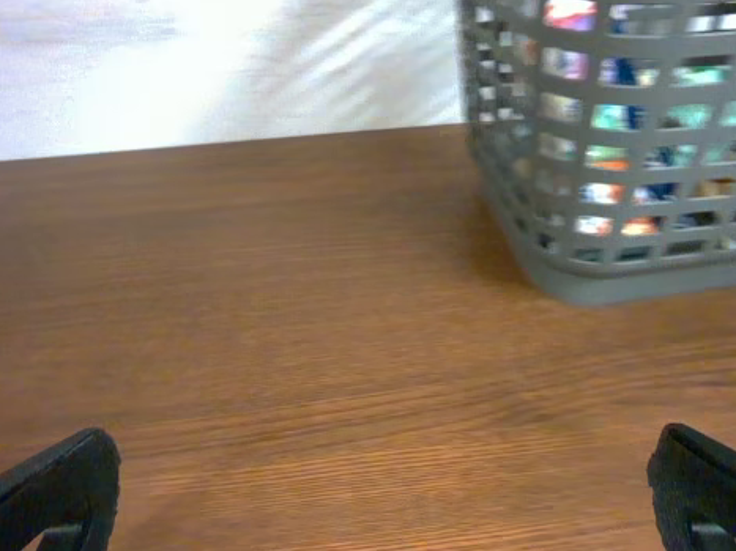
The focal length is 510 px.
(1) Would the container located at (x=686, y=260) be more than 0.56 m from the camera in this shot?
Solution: No.
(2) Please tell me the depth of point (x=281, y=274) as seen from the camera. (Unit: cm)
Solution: 40.1 cm.
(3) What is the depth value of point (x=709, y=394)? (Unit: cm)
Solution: The depth is 28.1 cm.
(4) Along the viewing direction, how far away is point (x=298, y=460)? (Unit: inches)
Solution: Around 10.8 in.
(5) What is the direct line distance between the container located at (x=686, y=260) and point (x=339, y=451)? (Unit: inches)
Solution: Around 9.9 in, point to point.
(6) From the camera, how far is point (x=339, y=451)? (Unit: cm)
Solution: I'd estimate 27.5 cm.
